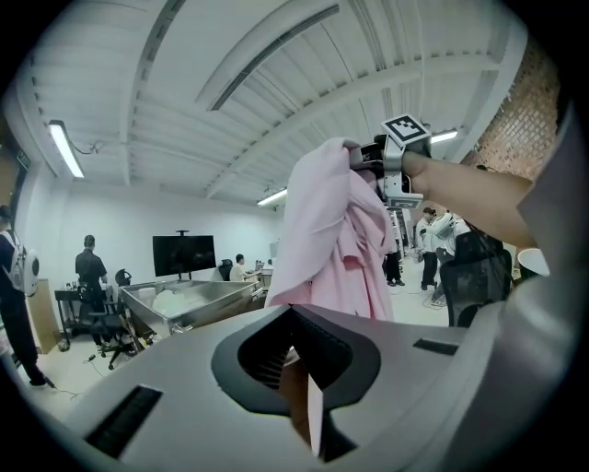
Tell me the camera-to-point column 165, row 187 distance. The depth is 2.39 m.
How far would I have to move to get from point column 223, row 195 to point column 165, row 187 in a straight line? Close to 1.48 m.
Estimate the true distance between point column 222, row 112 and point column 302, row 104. They're about 1.00 m apart.
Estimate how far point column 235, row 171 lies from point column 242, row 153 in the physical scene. Looks like 0.35 m.
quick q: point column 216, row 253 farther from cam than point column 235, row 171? Yep.
